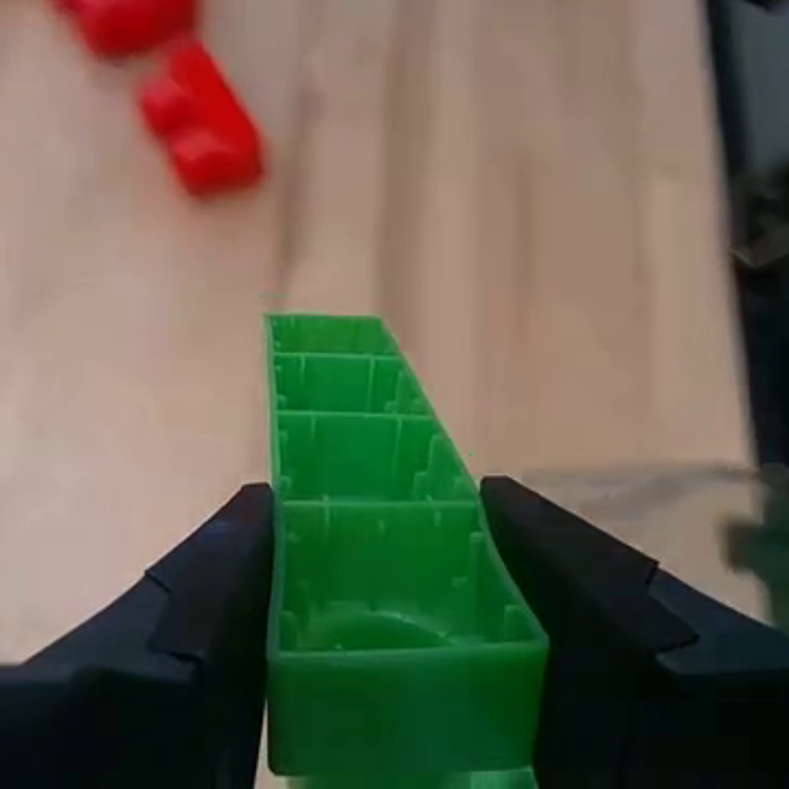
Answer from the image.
If an object at the centre and the red block @ x=193, y=112 were listed from left to right, would the red block @ x=193, y=112 be listed before or after the centre object?
(A) before
(B) after
Answer: (A)
Suppose the red block @ x=193, y=112 gets bumped leftward in the photo. Does that move it toward the centre?
(A) yes
(B) no
Answer: (B)
